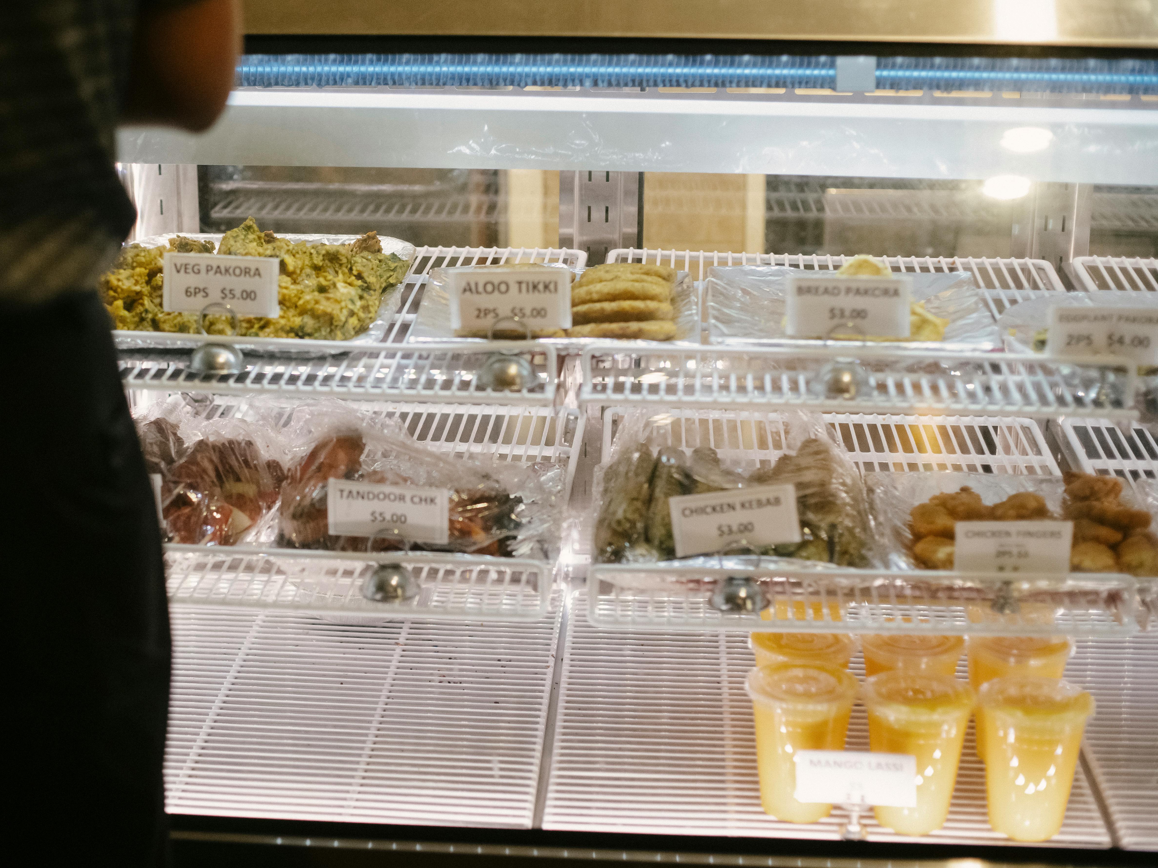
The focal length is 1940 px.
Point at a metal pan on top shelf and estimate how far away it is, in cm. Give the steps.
Location: (274, 344)
Endpoints: (113, 332), (404, 291)
Size in pixels = √((404 − 113)² + (332 − 291)²) = 294 px
True size ≈ 23.3 cm
Distance = focal length × true size / size in pixels = 1940 × 23.3 / 294 = 153.7 cm
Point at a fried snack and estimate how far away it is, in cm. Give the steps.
Location: (628, 331)
Endpoints: (567, 331), (678, 331)
Size in pixels = 678 − 567 = 111 px
True size ≈ 8.6 cm
Distance = focal length × true size / size in pixels = 1940 × 8.6 / 111 = 150.3 cm
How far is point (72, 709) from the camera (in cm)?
118.1
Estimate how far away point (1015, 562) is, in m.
1.47
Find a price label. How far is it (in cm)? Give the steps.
Location: (387, 511)
Endpoints: (327, 505), (448, 517)
Size in pixels = √((448 − 327)² + (517 − 505)²) = 122 px
True size ≈ 9.6 cm
Distance = focal length × true size / size in pixels = 1940 × 9.6 / 122 = 152.7 cm
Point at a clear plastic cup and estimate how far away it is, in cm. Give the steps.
Location: (1030, 751)
Endpoints: (1023, 841), (1038, 677)
Size in pixels = √((1038 − 1023)² + (841 − 677)²) = 165 px
True size ≈ 12.5 cm
Distance = focal length × true size / size in pixels = 1940 × 12.5 / 165 = 147.0 cm
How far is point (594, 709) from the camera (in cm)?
165.5
